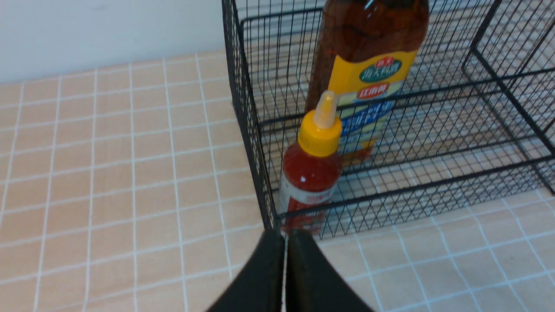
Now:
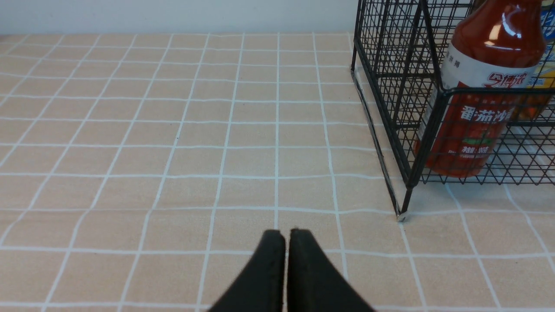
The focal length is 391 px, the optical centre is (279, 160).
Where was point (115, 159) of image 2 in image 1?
[42, 252]
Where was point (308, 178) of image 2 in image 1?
[206, 239]
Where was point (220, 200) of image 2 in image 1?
[138, 279]
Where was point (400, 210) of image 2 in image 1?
hidden
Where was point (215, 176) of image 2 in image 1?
[130, 253]
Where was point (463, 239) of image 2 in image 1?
hidden
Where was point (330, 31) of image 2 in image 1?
[213, 48]
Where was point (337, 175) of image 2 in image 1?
[229, 230]
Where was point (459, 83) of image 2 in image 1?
[290, 203]
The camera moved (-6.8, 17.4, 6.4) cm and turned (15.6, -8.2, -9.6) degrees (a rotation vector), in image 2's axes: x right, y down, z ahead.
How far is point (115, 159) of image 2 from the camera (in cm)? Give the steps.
In image 1: (42, 252)
Lens distortion: small
Without the rotation = (42, 252) rotated by (-15.6, 8.2, 9.6) degrees = (75, 323)
Disparity in y = 323 - 159 = 164 px
Pixels from centre = 323 - 160 = 163 px
Depth = (focal length * move down - pixels from centre * move ahead) / disparity = (391 * 17.4 - 163 * 6.4) / 164 = (6803.4 - 1043.2) / 164 = 5760.2 / 164 = 35.1 cm
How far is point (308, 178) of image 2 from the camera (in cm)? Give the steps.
In image 1: (206, 239)
Lens distortion: small
Without the rotation = (206, 239) rotated by (-15.6, 8.2, 9.6) degrees = (236, 346)
Disparity in y = 346 - 178 = 168 px
Pixels from centre = 346 - 160 = 186 px
Depth = (focal length * move down - pixels from centre * move ahead) / disparity = (391 * 17.4 - 186 * 6.4) / 168 = (6803.4 - 1190.4) / 168 = 5613 / 168 = 33.4 cm
